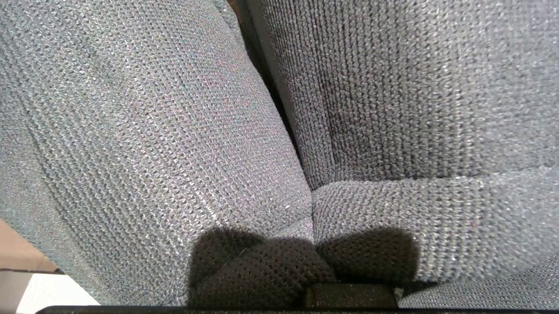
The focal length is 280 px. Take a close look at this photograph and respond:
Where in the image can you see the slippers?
(174,131)

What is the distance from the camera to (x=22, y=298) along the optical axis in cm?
42.6

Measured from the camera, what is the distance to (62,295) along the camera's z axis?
1.400ft

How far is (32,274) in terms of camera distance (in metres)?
0.440
